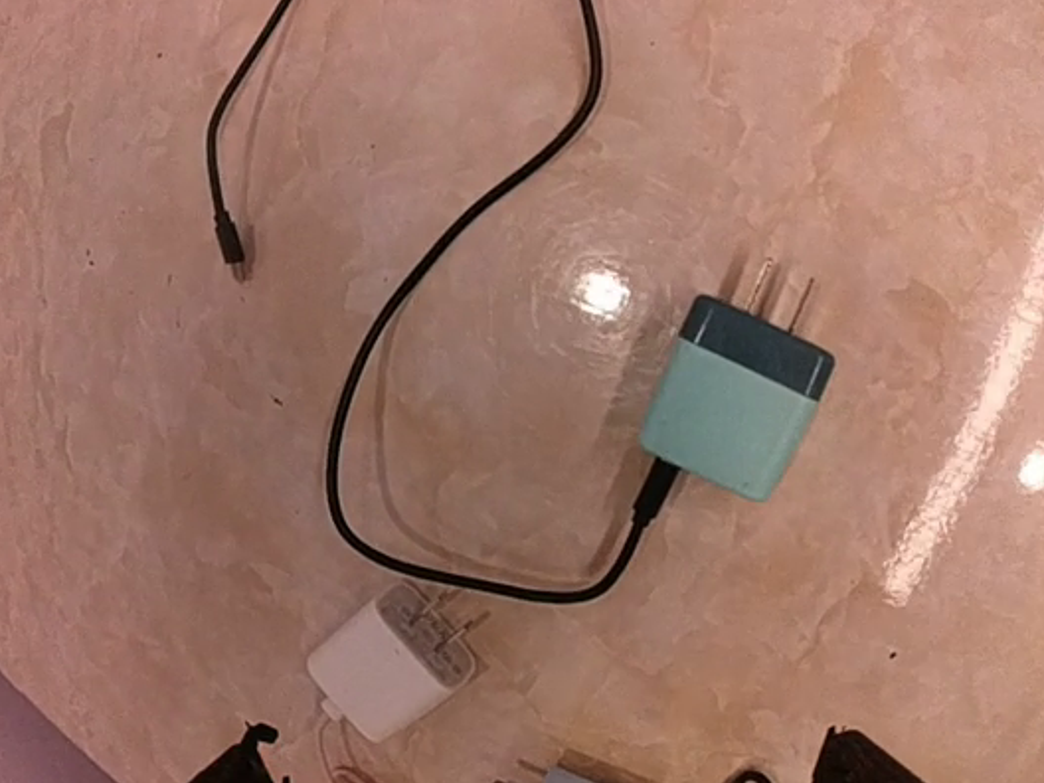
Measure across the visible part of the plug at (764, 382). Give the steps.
Physical size ≈ 4.0 cm
Edges: (676, 344), (816, 404)
Apparent size = √((816 - 676)² + (404 - 344)²) = 152 px
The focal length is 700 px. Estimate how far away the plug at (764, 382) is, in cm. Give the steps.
Distance = focal length · physical size / apparent size = 700 · 4.0 / 152 = 18.4 cm
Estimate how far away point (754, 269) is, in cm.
19.2
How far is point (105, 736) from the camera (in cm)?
31.9
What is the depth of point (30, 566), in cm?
31.2
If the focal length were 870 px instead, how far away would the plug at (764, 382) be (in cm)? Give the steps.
Distance = focal length · physical size / apparent size = 870 · 4.0 / 152 = 22.9 cm
